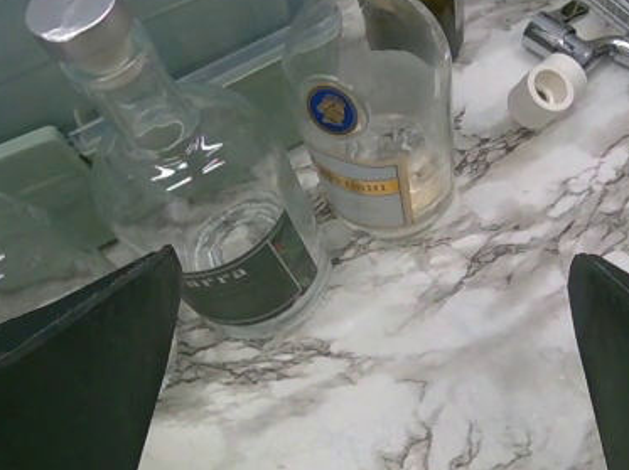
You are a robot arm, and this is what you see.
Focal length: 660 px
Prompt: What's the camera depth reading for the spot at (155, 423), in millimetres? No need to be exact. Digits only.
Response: 416

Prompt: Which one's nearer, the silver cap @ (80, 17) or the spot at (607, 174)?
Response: silver cap @ (80, 17)

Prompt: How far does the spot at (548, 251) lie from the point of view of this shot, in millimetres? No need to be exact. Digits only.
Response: 408

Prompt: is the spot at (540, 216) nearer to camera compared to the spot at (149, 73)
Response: no

